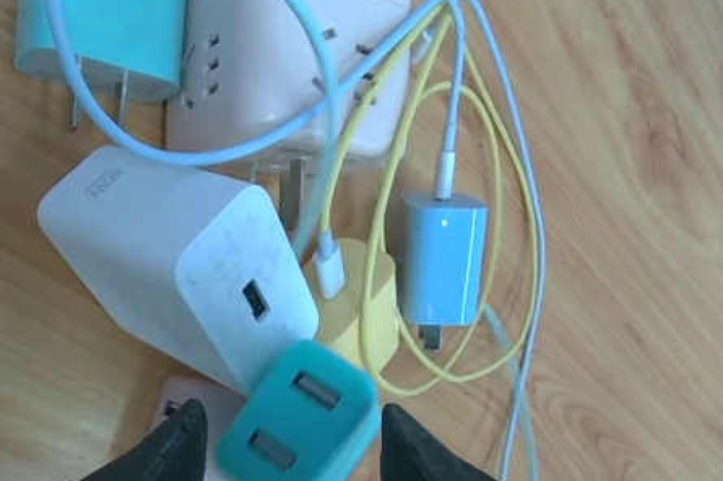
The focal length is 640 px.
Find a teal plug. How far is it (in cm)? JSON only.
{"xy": [306, 428], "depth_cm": 15.3}
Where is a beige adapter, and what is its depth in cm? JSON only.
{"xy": [338, 312], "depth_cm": 19.4}
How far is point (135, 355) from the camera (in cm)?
19.8
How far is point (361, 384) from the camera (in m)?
0.155
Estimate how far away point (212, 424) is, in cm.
18.7
